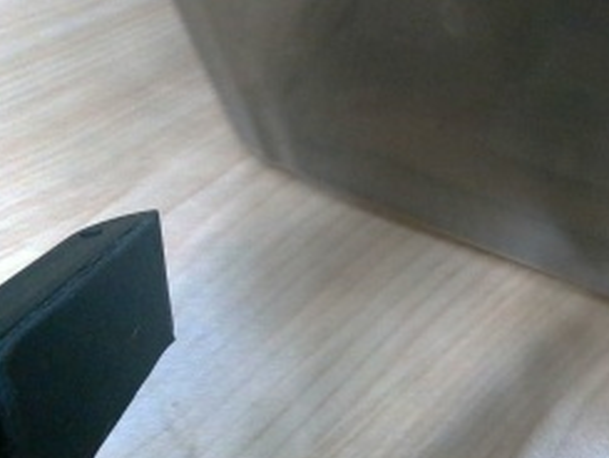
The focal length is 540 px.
[INFO] the spot at pixel (292, 242) depth: 14.9 cm
[INFO] range delta the spot at pixel (473, 352) minus the spot at pixel (110, 337): 5.3 cm
[INFO] lens-to-spot at pixel (309, 342) distance: 13.6 cm
[INFO] depth at the spot at pixel (152, 414): 13.1 cm
[INFO] distance from camera to the spot at pixel (172, 444): 12.8 cm
[INFO] the spot at pixel (73, 424) distance from lens: 7.1 cm
[INFO] range the spot at pixel (473, 352) to the spot at pixel (309, 342): 4.1 cm
